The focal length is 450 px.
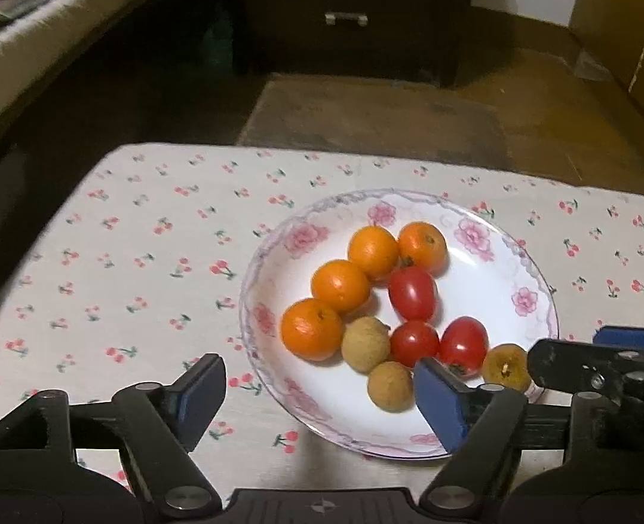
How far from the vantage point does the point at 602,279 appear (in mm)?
301

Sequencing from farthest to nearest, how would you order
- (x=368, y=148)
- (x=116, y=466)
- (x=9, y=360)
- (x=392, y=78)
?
(x=392, y=78) → (x=368, y=148) → (x=9, y=360) → (x=116, y=466)

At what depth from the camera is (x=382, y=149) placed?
422 millimetres

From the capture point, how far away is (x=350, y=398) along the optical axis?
238mm

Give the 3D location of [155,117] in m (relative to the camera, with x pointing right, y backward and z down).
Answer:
(-0.261, -0.641, -0.226)

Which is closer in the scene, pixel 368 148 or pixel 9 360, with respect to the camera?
pixel 9 360

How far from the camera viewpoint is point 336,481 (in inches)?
8.41

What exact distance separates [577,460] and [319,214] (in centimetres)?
24.9

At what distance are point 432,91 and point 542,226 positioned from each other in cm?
77.9

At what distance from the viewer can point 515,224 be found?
0.337m

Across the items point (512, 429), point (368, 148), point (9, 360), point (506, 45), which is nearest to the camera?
point (512, 429)

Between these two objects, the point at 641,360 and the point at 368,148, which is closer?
the point at 641,360

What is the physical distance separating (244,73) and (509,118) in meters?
0.646

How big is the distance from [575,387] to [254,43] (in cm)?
103.1

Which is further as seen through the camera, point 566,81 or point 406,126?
point 566,81

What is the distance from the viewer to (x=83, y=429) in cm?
8.4

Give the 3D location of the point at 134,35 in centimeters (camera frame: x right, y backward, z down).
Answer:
(-26.4, -53.2, -31.8)

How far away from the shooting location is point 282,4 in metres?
0.889

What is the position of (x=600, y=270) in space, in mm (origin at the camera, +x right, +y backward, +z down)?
(221, -307, 7)

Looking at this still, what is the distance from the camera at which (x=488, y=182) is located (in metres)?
0.355

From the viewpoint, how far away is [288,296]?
0.899ft

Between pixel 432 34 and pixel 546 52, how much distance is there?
2.049ft

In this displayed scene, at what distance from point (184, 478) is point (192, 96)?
2.870 ft
